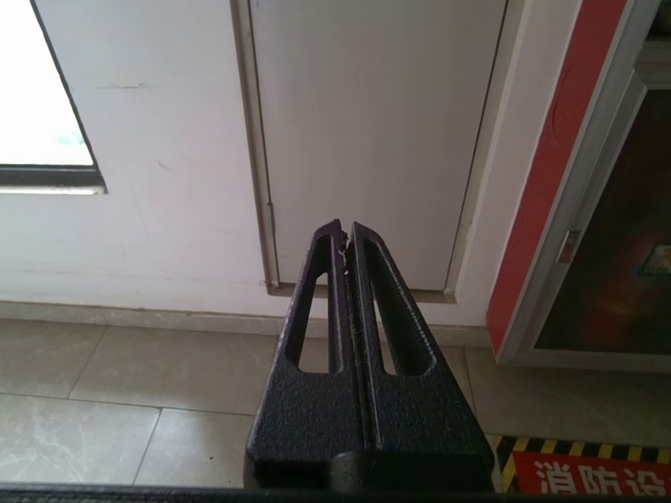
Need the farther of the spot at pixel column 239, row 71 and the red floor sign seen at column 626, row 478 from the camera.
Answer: the red floor sign seen at column 626, row 478
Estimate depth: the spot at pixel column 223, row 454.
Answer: 120 cm
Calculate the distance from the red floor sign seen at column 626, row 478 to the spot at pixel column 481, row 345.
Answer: 48 cm
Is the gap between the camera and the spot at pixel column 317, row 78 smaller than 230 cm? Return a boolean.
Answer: true
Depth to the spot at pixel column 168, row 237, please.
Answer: 127 cm
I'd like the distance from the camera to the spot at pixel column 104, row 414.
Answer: 128 cm
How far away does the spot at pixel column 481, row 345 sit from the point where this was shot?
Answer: 146 cm
